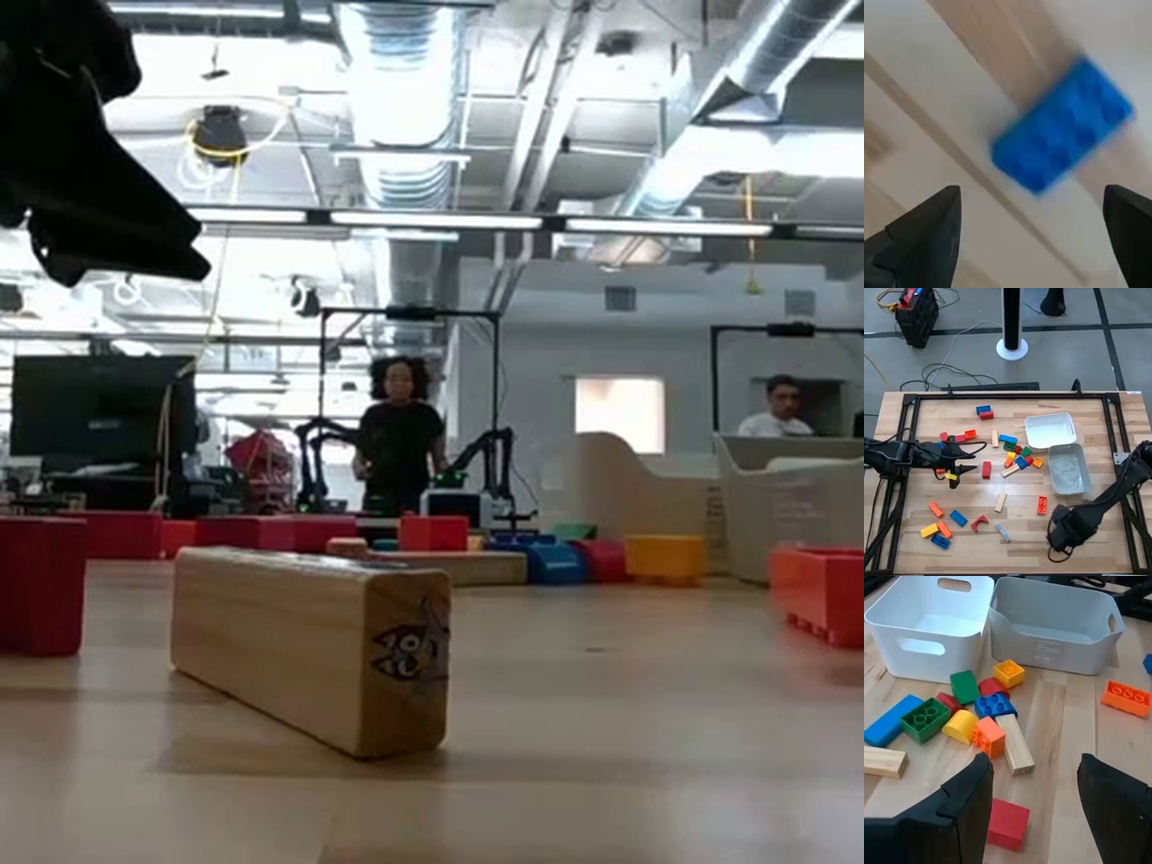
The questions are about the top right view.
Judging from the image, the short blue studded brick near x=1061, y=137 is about 6.7 centimeters long.
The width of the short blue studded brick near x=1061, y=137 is 3.6 centimeters.
